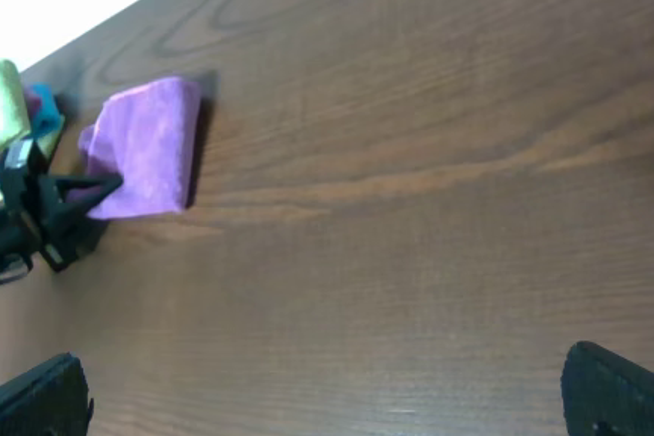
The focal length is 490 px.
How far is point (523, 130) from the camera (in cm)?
29.5
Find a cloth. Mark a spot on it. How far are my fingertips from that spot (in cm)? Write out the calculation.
Where the fingertips would meet: at (312, 387), depth ≈ 9.5 cm
Cloth: at (149, 149), depth ≈ 46.8 cm
Ahead = object depth − fingertip depth = 46.8 − 9.5 = 37.3 cm
Right of the fingertips ≈ -15.6 cm
Down from the fingertips ≈ -9.0 cm
Straight-line distance = √(ahead² + right² + down²) = √(37.3² + (-15.6)² + (-9.0)²) = 41.4 cm
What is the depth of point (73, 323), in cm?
49.5
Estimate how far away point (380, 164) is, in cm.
34.5
